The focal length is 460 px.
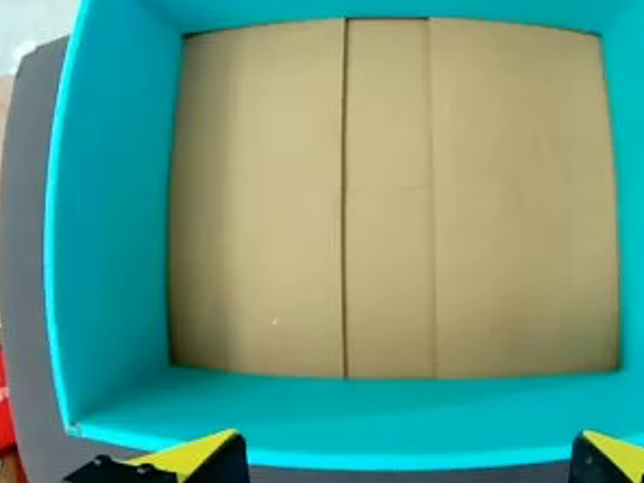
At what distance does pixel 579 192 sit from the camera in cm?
30.5

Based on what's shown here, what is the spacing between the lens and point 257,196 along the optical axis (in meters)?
0.35

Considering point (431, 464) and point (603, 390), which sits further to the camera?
point (603, 390)

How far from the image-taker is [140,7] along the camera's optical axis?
30.0cm

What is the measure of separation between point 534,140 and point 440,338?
0.17 meters

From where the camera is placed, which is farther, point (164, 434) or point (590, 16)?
point (590, 16)

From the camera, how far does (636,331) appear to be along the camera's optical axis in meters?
0.27

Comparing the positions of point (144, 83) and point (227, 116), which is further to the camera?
point (227, 116)

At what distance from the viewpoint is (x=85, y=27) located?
24.3 centimetres

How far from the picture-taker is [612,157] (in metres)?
0.30

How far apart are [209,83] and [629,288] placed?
0.37 m

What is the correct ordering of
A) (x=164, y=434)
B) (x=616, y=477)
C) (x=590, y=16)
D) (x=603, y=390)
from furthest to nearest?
1. (x=590, y=16)
2. (x=603, y=390)
3. (x=164, y=434)
4. (x=616, y=477)

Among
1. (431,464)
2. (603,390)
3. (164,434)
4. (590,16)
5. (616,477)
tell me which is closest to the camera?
(616,477)

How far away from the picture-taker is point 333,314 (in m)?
0.33

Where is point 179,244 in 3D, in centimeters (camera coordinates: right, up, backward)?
(-11.6, -0.2, -36.1)

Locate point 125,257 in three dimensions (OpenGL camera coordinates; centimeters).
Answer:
(-14.0, -1.0, -30.4)

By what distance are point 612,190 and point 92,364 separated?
0.39 metres

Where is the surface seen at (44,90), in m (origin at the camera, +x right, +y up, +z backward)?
(-0.305, 0.161, -0.411)

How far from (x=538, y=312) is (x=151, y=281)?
292 millimetres

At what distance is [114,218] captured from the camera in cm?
29.2

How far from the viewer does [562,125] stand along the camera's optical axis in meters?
0.31

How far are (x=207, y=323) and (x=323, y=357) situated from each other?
96 mm

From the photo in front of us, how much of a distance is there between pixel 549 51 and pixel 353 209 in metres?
0.20
